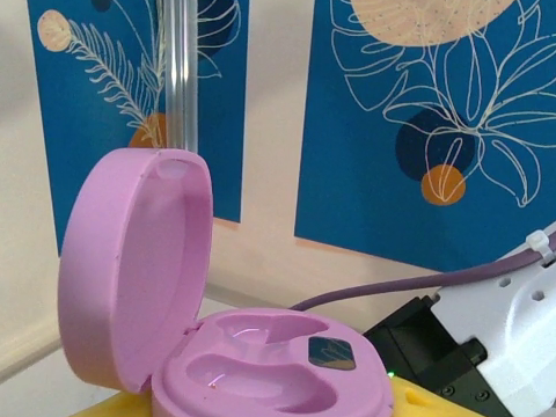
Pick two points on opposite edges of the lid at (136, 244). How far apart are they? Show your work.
Actual size ≈ 3.6 cm
Edges: (116, 388), (150, 150)
Apparent size = √((150 − 116)² + (388 − 150)²) = 240 px
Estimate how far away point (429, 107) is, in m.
0.64
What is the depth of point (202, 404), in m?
0.06
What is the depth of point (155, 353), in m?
0.08
